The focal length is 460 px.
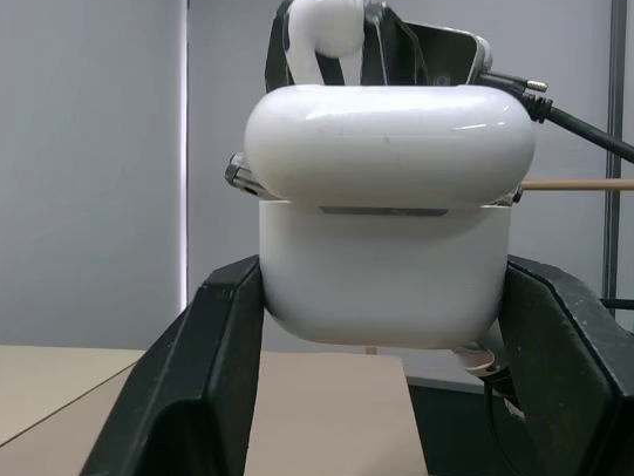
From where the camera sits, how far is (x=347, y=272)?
8.9cm

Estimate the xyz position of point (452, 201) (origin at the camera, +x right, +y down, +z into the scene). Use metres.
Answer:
(0.023, -0.006, 0.078)

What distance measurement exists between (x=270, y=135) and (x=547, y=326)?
5.4cm

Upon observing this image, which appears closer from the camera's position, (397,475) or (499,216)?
(499,216)

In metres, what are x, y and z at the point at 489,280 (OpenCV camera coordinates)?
(0.032, 0.008, 0.085)

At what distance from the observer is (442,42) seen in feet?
0.610

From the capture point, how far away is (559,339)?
68mm

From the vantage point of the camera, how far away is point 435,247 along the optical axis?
86 millimetres

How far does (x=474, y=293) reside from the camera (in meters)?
0.086

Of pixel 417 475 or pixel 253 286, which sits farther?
pixel 417 475

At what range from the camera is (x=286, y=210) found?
0.088m

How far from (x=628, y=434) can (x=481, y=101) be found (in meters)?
0.053

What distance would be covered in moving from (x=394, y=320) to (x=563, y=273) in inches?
1.25

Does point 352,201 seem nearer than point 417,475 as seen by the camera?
Yes

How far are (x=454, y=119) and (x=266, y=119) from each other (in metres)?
0.030

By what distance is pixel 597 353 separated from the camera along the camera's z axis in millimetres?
61

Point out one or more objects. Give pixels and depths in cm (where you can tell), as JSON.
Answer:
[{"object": "case", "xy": [386, 252], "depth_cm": 8.8}, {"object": "earbud", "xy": [321, 29]}]

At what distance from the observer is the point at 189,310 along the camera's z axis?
7.5 cm
